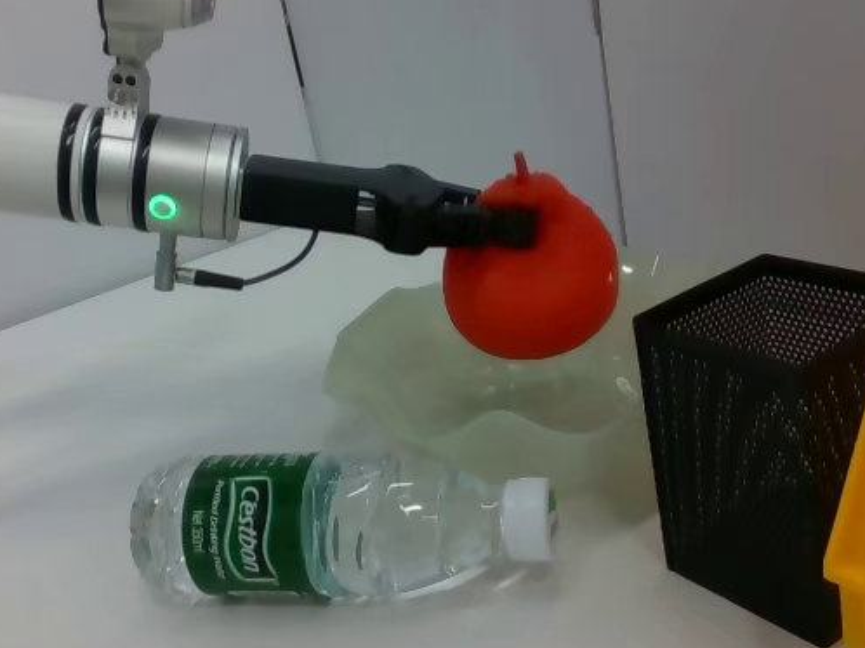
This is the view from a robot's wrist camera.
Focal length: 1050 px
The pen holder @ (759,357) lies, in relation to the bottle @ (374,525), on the right side of it in the image.
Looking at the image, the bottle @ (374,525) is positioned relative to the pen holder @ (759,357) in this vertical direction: down.
